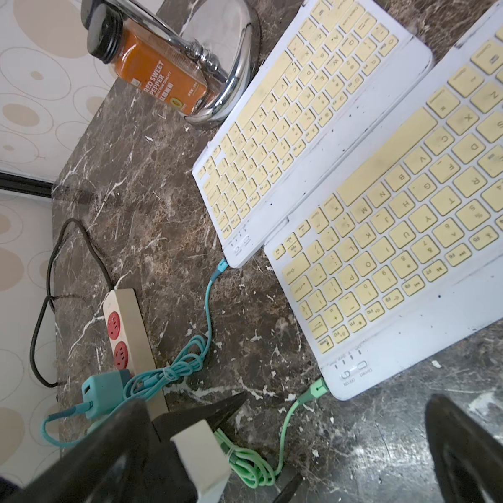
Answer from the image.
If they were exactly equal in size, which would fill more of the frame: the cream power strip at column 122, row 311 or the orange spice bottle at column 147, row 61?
the orange spice bottle

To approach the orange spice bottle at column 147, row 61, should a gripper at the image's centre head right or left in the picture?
left

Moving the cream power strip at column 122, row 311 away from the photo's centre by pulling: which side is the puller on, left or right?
left

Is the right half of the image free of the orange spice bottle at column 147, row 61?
yes

